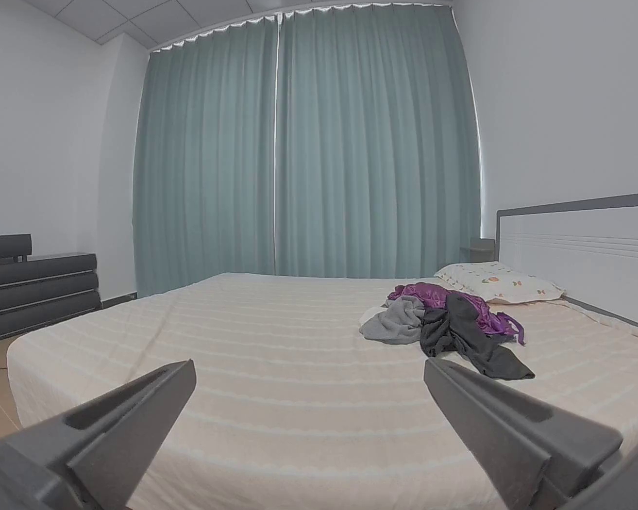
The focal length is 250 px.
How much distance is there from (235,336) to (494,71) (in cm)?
220.1

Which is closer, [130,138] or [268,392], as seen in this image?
[268,392]

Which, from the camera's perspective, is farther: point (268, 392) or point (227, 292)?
point (227, 292)

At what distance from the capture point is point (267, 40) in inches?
74.21

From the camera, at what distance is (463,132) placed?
5.766 feet

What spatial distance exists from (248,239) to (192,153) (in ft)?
3.331

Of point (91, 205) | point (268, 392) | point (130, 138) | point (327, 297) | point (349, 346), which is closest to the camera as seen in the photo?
point (268, 392)

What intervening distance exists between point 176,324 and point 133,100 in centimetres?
273.7

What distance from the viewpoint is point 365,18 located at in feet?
5.690

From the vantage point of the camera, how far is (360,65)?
5.914 feet

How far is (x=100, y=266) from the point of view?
6.257 feet

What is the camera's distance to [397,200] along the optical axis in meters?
1.892

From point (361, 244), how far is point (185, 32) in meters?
2.925

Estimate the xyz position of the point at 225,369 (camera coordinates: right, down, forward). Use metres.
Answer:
(-0.220, 0.273, 0.545)

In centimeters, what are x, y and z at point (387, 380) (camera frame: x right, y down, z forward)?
(15.1, 27.6, 51.4)

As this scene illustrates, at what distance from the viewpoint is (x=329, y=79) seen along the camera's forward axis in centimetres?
185.3

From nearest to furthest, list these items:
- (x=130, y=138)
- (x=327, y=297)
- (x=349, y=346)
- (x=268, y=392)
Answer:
(x=268, y=392) < (x=349, y=346) < (x=327, y=297) < (x=130, y=138)

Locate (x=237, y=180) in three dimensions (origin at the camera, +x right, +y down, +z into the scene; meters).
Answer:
(-0.702, -0.640, 2.057)

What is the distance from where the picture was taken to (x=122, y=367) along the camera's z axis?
1.570 feet

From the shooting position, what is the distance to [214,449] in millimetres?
316

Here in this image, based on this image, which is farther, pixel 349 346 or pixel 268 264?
pixel 268 264

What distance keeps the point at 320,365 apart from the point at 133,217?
2674 mm

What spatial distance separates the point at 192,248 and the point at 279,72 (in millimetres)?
1805
